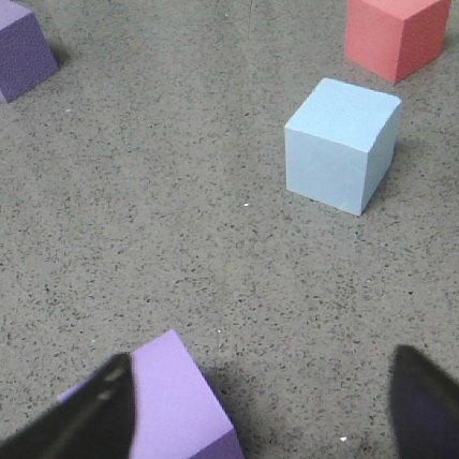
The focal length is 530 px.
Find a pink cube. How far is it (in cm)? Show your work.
Position in the image: (396, 36)
Edges: (345, 41), (443, 41)
Apparent span = 443 - 345 = 98 px
True span ≈ 8.5 cm
Distance = focal length × true span / apparent span = 530 × 8.5 / 98 = 46.0 cm
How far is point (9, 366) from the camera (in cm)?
32.4
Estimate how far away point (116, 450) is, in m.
0.101
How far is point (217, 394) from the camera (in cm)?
30.4
